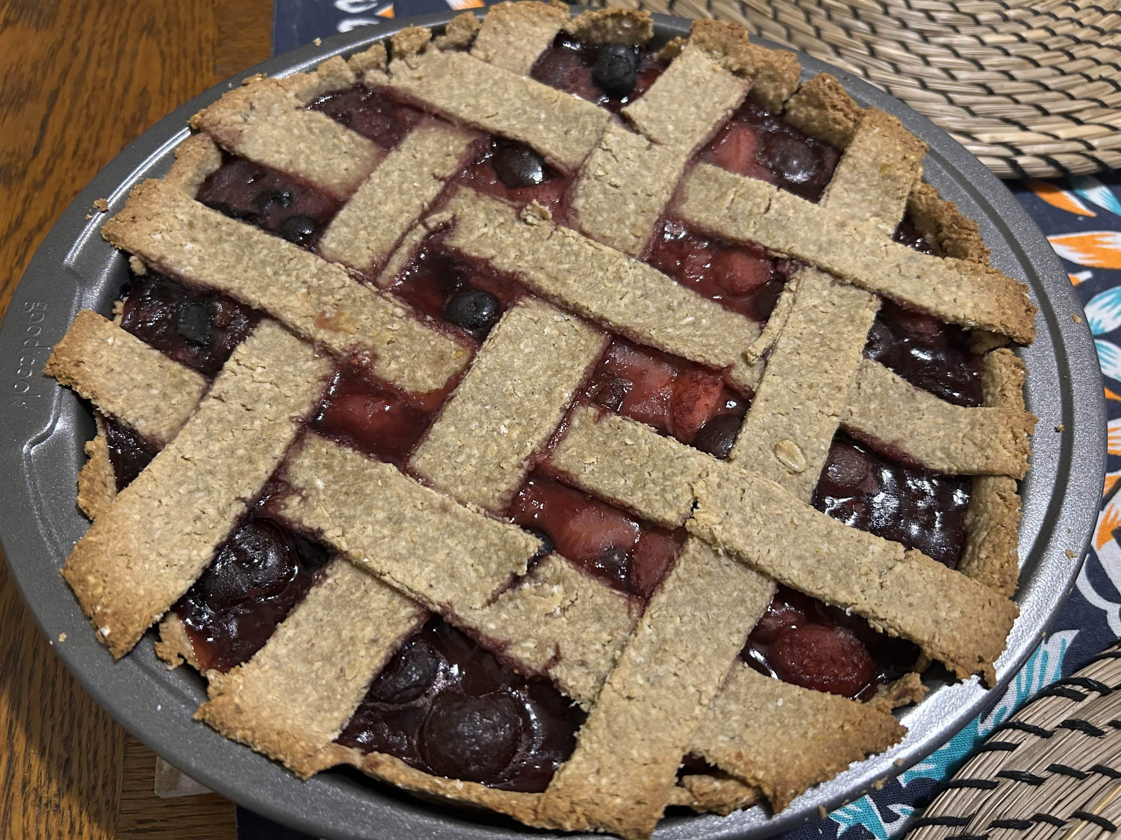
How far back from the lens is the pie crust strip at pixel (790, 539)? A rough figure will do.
~29 cm
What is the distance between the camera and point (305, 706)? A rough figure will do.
~27 cm
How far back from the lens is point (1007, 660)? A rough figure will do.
~29 cm
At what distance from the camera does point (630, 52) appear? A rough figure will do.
~36 cm
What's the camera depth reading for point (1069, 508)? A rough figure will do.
~30 cm
